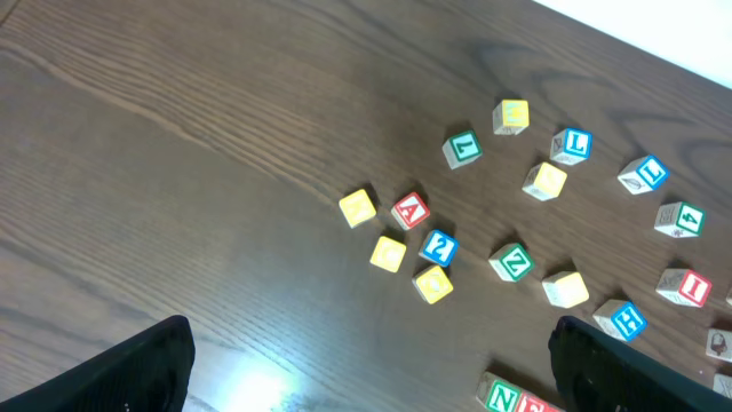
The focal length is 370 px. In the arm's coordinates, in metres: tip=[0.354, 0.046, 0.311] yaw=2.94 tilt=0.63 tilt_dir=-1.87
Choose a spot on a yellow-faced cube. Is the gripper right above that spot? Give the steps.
Yellow-faced cube: pixel (432, 284)
Spot straight below the gripper: (345, 287)
Gap right in the image ≈ 0.090 m
Gap up in the image ≈ 0.005 m
Image right, in the arm's axes = (cos(yaw), sin(yaw)) = (cos(2.94), sin(2.94)) = (-0.980, 0.200)
Image up, in the arm's axes = (-sin(yaw), cos(yaw)) = (-0.200, -0.980)
Move = gap right × image right + gap up × image up = 0.090 × (-0.980, 0.200) + 0.005 × (-0.200, -0.980) = (-0.089, 0.013) m
Goal = tip + move = (0.354, 0.046) + (-0.089, 0.013) = (0.265, 0.059) m
Length of the move = √((-0.089)² + 0.013²) = 0.090 m
Lined up (within 0.02 m)? 0.090 ≥ 0.02, so no
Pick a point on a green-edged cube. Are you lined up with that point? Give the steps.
Green-edged cube: pixel (461, 149)
Spot straight below the gripper: (345, 287)
Gap right in the image ≈ 0.123 m
Gap up in the image ≈ 0.151 m
Image right, in the arm's axes = (cos(yaw), sin(yaw)) = (cos(2.94), sin(2.94)) = (-0.980, 0.200)
Image up, in the arm's axes = (-sin(yaw), cos(yaw)) = (-0.200, -0.980)
Move = gap right × image right + gap up × image up = 0.123 × (-0.980, 0.200) + 0.151 × (-0.200, -0.980) = (-0.151, -0.123) m
Goal = tip + move = (0.354, 0.046) + (-0.151, -0.123) = (0.203, -0.077) m
Length of the move = √((-0.151)² + (-0.123)²) = 0.195 m
Lined up (within 0.02 m)? 0.195 ≥ 0.02, so no
